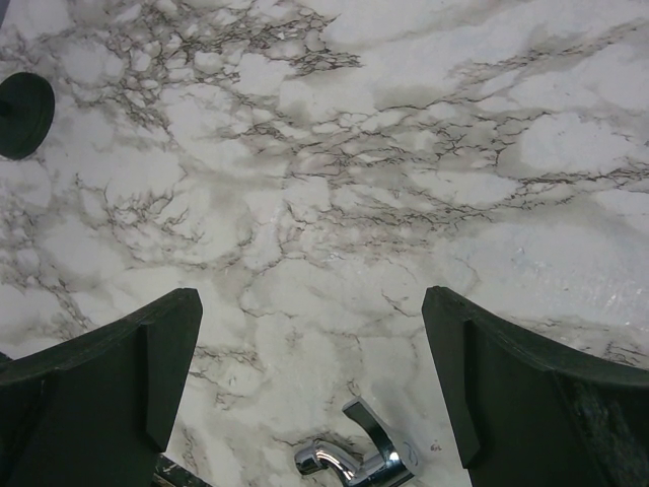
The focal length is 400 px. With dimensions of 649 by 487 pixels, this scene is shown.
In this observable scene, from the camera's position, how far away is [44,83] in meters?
0.48

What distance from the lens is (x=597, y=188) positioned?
0.26 m

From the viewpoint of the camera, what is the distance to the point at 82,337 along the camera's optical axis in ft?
0.32

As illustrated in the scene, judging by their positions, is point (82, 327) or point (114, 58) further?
point (114, 58)

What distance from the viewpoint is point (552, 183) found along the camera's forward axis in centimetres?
27.0

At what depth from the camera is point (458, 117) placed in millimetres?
300

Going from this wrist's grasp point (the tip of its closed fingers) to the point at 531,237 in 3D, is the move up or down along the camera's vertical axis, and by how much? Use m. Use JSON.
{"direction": "up", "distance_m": 0.025}

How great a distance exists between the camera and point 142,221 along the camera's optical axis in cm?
40.0

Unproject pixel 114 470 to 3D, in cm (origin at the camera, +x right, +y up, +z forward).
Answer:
(-4.9, -5.1, 9.0)

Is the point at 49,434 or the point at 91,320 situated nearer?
the point at 49,434

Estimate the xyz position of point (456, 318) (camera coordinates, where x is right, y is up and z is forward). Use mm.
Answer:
(37, -21, 114)

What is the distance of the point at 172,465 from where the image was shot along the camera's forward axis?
1.138 feet

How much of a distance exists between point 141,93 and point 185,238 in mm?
178

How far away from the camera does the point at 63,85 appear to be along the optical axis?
478 mm

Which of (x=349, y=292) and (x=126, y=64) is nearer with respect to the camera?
(x=349, y=292)

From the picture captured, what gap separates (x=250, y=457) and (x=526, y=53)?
0.38 metres

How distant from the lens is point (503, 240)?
0.28 meters

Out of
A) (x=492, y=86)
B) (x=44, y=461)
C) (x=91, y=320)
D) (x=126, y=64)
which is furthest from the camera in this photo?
(x=126, y=64)

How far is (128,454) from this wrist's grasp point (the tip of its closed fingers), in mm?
75

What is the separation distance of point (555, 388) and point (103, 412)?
9.0 cm

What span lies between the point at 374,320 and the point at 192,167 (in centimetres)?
22.9

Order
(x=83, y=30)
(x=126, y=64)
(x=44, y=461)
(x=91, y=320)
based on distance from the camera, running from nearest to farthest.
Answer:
(x=44, y=461), (x=91, y=320), (x=126, y=64), (x=83, y=30)

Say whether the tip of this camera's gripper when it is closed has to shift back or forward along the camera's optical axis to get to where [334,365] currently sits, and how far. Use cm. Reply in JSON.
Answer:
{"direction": "forward", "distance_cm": 15.8}

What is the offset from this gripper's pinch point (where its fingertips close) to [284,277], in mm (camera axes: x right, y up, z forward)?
(-30, -7, 184)

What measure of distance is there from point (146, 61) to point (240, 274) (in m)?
0.27

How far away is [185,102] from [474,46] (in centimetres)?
27.6

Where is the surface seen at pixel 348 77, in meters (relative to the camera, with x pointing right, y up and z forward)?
(0.018, 0.143, 0.339)
